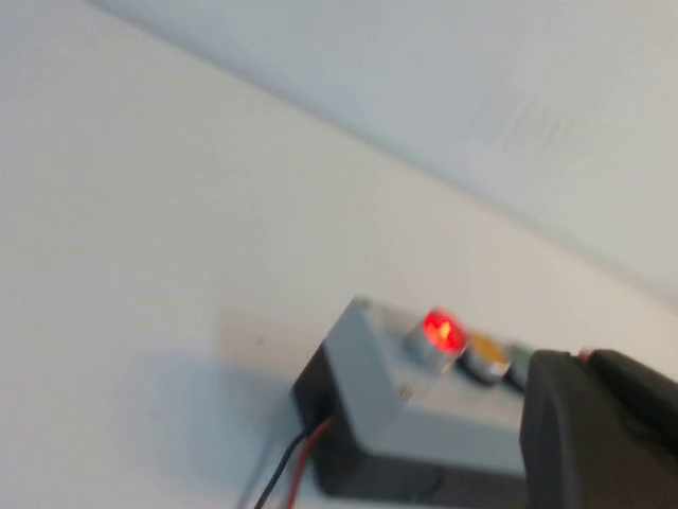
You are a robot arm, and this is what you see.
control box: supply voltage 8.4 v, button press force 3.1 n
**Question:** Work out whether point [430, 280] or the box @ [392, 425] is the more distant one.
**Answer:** point [430, 280]

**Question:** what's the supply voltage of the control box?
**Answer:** 8.4 v

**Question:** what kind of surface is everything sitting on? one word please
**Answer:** table

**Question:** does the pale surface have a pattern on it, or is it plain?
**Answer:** plain, no pattern

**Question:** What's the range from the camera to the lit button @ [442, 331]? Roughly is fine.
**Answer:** around 315 mm

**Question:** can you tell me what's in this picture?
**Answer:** a slightly blurry view of a grey and black control box with coloured round buttons and two wires coming out of it, on a plain pale surface, with a dark gripper part in the corner.

